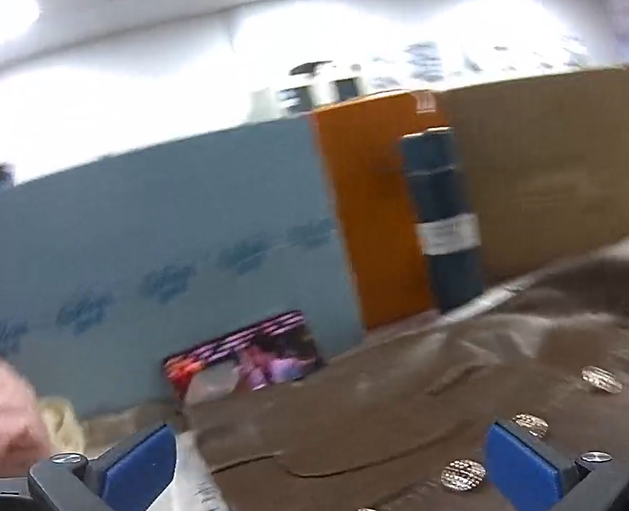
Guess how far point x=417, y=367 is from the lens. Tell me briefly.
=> Roughly 43.8 cm from the viewpoint.
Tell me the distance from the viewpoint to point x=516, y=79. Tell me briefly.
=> 71.8 cm from the camera.
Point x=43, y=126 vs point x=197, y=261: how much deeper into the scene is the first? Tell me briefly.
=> My estimate is 318.0 cm.
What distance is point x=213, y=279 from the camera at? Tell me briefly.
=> About 54.4 cm.
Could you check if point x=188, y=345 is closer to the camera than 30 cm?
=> no
